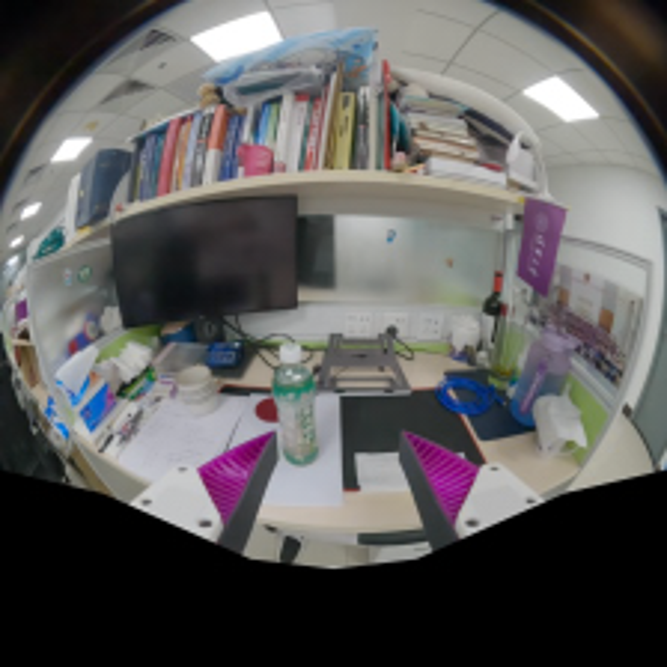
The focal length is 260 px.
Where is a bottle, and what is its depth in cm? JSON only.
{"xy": [296, 409], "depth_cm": 35.5}
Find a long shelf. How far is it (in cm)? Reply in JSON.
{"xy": [299, 186], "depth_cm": 49.0}
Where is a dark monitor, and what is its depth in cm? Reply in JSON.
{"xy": [203, 257], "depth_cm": 61.1}
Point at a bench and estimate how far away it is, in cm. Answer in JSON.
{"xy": [376, 510], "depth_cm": 32.1}
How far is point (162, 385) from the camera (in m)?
0.555
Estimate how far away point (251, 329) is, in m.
0.823
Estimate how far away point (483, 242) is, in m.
0.692
